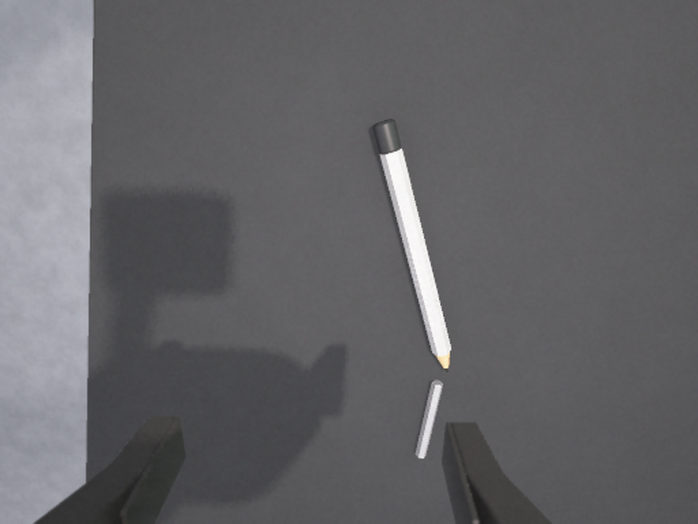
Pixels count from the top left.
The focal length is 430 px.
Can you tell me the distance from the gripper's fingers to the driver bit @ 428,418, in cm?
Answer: That's about 14.5 centimetres.
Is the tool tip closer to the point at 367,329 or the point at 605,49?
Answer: Looks like the point at 367,329.
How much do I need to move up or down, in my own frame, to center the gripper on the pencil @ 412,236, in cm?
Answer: Shift 2.2 centimetres up to line up.
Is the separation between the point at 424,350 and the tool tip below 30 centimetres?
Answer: yep
